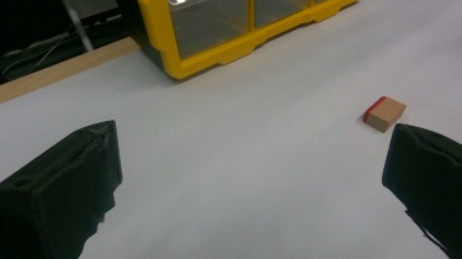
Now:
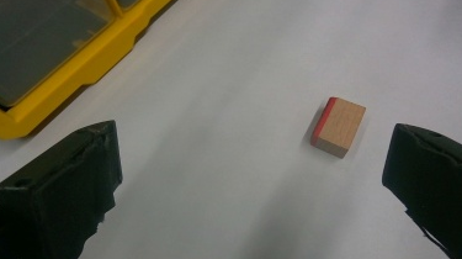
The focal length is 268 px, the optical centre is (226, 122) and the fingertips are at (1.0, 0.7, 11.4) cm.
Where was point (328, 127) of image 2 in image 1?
[377, 109]
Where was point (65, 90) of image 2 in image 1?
[208, 62]
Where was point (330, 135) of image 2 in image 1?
[379, 113]
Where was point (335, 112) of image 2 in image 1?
[384, 103]
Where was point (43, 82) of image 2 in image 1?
[199, 53]
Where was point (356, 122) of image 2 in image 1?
[398, 111]
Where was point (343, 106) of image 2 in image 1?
[390, 102]
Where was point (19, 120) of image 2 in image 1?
[182, 68]
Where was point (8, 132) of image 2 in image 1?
[175, 73]
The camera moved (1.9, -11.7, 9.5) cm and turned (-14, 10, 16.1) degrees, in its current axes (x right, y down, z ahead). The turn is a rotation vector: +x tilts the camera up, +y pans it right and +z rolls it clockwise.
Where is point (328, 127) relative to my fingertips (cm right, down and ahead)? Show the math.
Match in image 1: (377, 109)
Lens distortion: small
Without the rotation = (377, 109) rotated by (14, -10, -16.1) degrees = (309, 10)
Shift in y = 10 - 127 = -117 px
Pixels from centre = 10 - 122 = -112 px
Depth = (focal length × move down - pixels from centre × move ahead) / shift = (268 × (-11.7) - (-112) × 9.5) / (-117) = (-3135.6 - (-1064)) / (-117) = -2071.6 / (-117) = 17.7 cm
Right of the camera = (x - centre x) × depth / focal length = (328 - 226) × 17.7 / 268 = 6.7 cm
Down from the camera = (y - centre y) × depth / focal length = (127 - 122) × 17.7 / 268 = 0.3 cm
From the fingertips = (right, down, depth) - fingertips = (6.7, 0.3, 17.7) - (1.0, 0.7, 11.4) = (5.7, -0.4, 6.3) cm
Would the fingertips close on that exact spot? no
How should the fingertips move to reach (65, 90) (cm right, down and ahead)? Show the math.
Match in image 1: (208, 62)
Lens distortion: small
Without the rotation = (208, 62) rotated by (14, -10, -16.1) degrees = (128, 1)
Shift in y = 1 - 90 = -89 px
Pixels from centre = 1 - 122 = -121 px
Depth = (focal length × move down - pixels from centre × move ahead) / shift = (268 × (-11.7) - (-121) × 9.5) / (-89) = (-3135.6 - (-1149.5)) / (-89) = -1986.1 / (-89) = 22.3 cm
Right of the camera = (x - centre x) × depth / focal length = (65 - 226) × 22.3 / 268 = -13.4 cm
Down from the camera = (y - centre y) × depth / focal length = (90 - 122) × 22.3 / 268 = -2.7 cm
From the fingertips = (right, down, depth) - fingertips = (-13.4, -2.7, 22.3) - (1.0, 0.7, 11.4) = (-14.4, -3.4, 10.9) cm
Would the fingertips close on that exact spot? no
